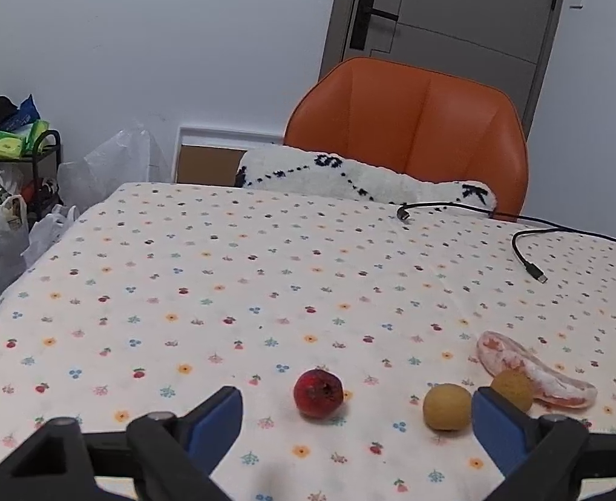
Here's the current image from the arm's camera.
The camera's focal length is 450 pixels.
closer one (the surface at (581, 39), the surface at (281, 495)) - The surface at (281, 495)
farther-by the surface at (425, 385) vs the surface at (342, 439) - 1.6 inches
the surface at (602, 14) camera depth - 46.5 inches
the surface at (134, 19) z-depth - 55.9 inches
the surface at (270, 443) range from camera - 7.8 inches
